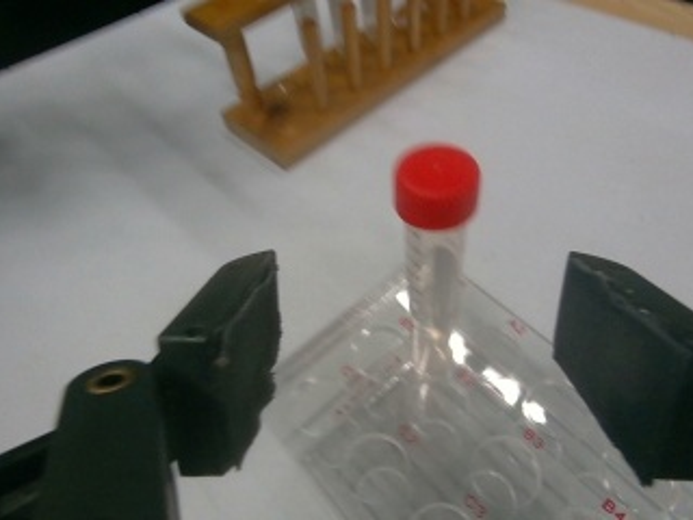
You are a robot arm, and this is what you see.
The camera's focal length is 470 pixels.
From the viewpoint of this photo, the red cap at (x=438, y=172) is 11.0 cm away.
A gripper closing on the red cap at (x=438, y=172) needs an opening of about 1.9 cm.
